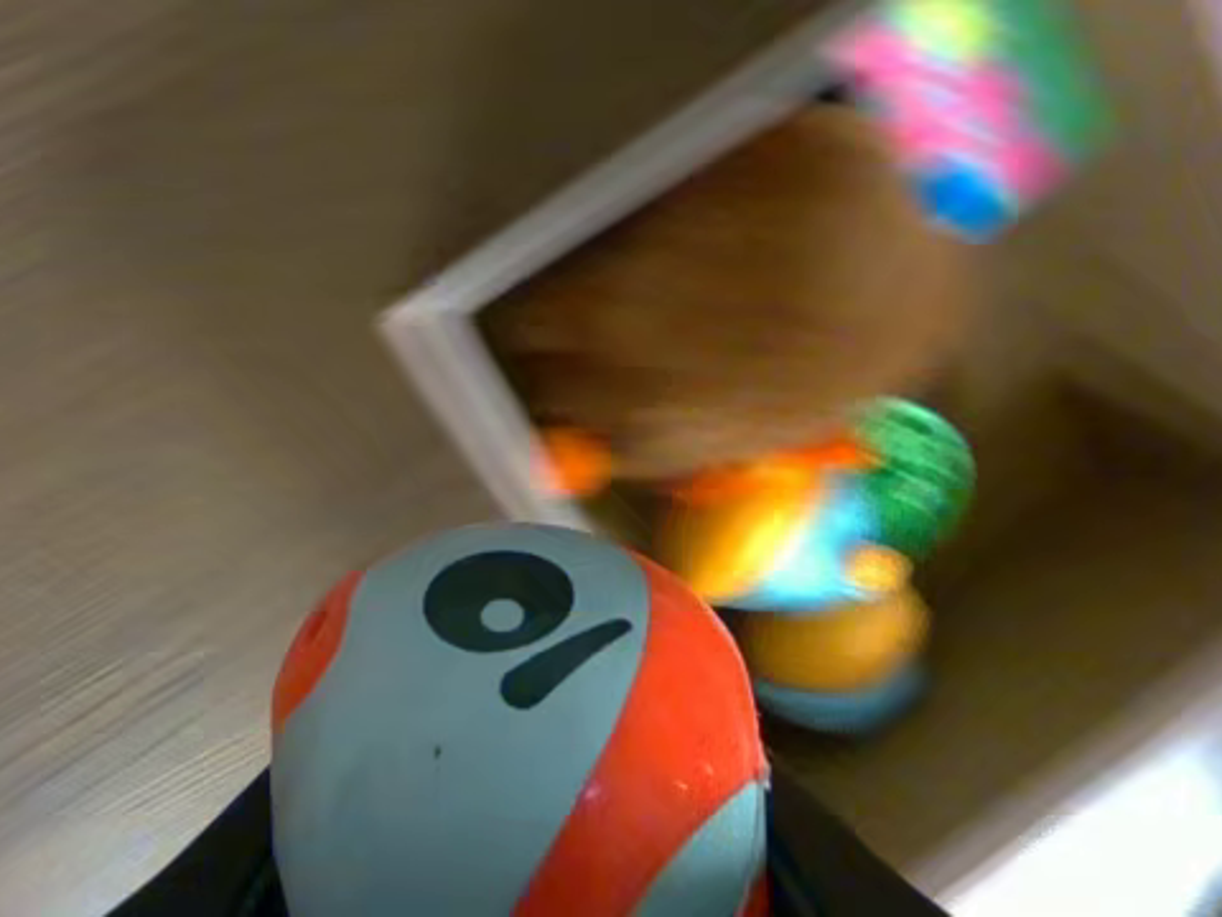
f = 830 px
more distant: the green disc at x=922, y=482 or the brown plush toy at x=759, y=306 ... The green disc.
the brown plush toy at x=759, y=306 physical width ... 7.4cm.
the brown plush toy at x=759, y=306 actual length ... 10.5cm.
